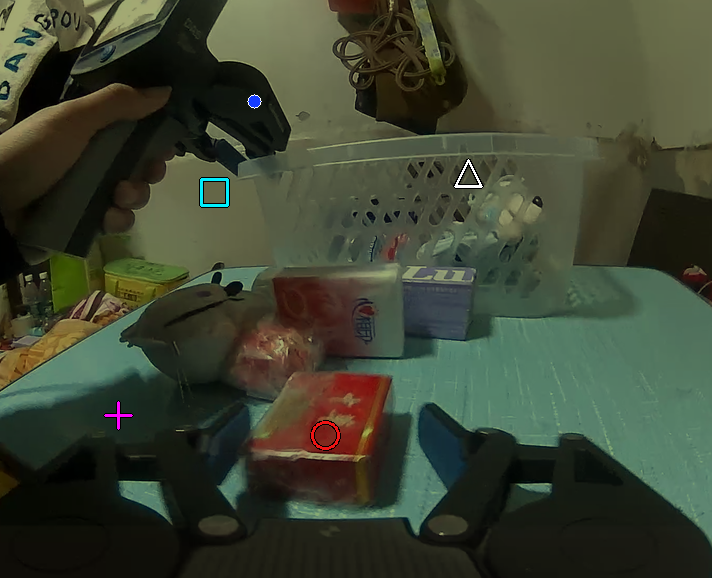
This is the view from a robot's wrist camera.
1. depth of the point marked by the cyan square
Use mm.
1156 mm
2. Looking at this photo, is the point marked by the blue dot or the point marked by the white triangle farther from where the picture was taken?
the point marked by the white triangle
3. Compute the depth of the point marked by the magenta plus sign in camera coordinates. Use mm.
190 mm
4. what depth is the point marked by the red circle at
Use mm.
118 mm
